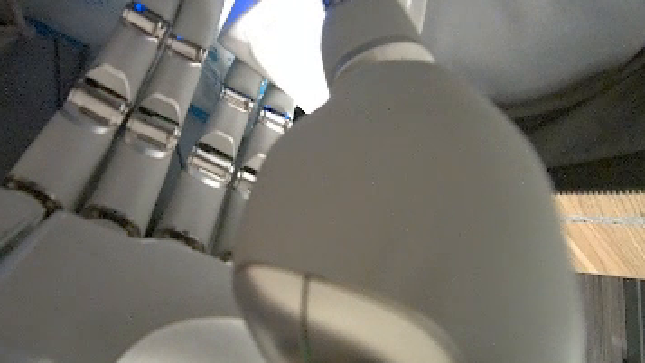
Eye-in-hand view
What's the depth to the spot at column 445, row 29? 19.3cm.
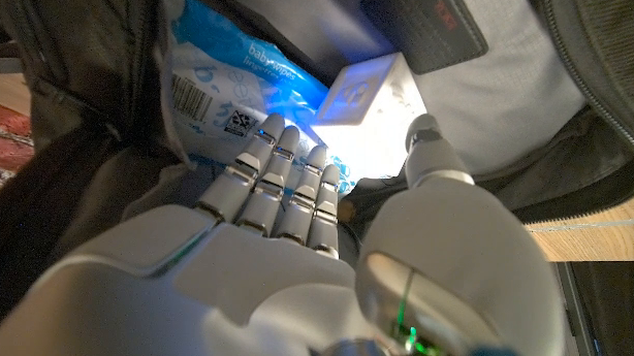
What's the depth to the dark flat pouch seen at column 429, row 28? 11.8cm.
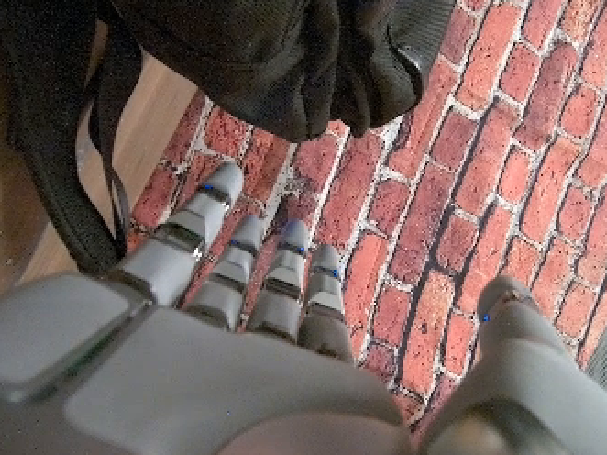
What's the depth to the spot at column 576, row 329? 71.0cm.
